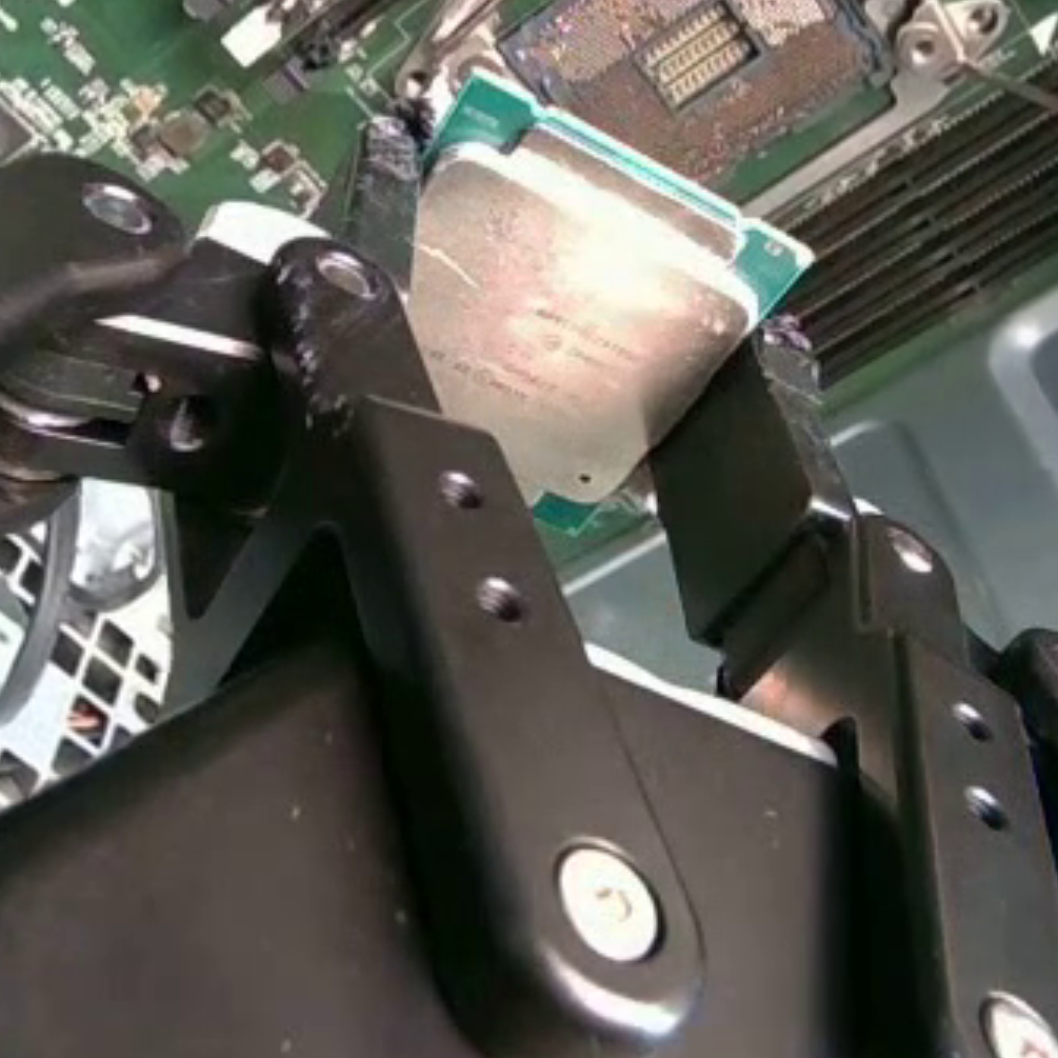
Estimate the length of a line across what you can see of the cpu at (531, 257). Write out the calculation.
Physical size ≈ 4.3 cm
Edge pixels: (425, 164), (693, 399)
Size in the image = √((693 - 425)² + (399 - 164)²) = 356 px
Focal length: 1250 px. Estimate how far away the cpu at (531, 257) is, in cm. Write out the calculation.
Distance = focal length × physical size / size in the image = 1250 × 4.3 / 356 = 15.1 cm
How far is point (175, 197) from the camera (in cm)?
26.0
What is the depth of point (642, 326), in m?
0.15
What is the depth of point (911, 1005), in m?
0.07
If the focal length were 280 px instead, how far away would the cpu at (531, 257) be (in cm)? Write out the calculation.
Distance = focal length × physical size / size in the image = 280 × 4.3 / 356 = 3.4 cm
